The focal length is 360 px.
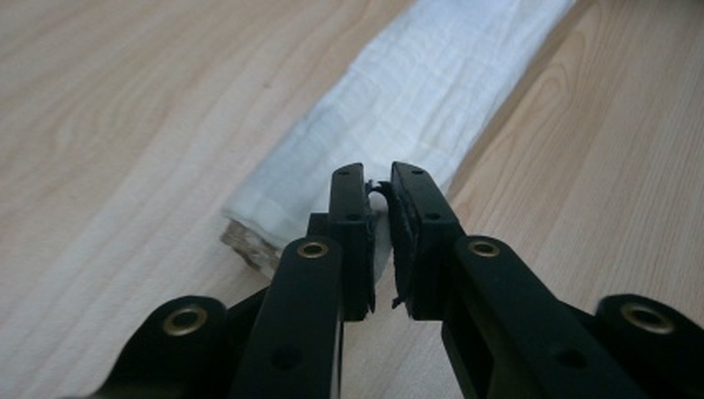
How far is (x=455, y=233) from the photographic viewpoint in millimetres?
81

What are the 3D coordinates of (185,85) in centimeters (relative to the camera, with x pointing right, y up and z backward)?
(-8.0, 5.5, -17.3)

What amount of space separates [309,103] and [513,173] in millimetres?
107

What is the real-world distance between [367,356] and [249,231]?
0.210 ft

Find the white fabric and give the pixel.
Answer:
[415,100]

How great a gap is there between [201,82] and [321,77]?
0.059m

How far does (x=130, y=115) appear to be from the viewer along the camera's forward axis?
162 millimetres

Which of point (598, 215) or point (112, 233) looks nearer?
point (112, 233)

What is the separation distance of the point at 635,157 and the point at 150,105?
0.250m

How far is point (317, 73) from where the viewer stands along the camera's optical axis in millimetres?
186

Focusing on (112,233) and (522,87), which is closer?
(112,233)

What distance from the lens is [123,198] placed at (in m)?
0.147

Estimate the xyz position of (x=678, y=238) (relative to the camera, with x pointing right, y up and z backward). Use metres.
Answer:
(0.161, -0.019, -0.177)

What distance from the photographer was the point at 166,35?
18.3 cm

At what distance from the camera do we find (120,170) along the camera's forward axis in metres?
0.151

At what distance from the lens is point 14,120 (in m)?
0.154

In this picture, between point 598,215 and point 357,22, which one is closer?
point 598,215

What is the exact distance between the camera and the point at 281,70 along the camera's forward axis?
18.4cm
